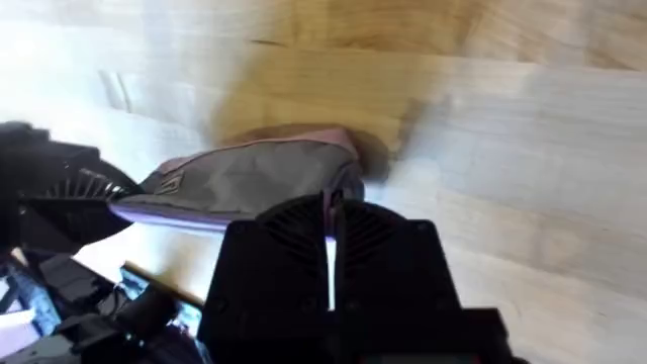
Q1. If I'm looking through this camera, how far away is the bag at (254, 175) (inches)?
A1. Roughly 10.7 in from the viewpoint.

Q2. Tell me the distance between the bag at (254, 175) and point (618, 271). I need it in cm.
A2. Estimated: 25.1 cm.

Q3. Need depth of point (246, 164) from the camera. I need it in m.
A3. 0.283 m, roughly.

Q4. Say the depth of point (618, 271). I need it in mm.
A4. That's 238 mm.

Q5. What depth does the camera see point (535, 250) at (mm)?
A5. 259 mm, roughly.

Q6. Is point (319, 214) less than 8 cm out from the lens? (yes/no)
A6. No.

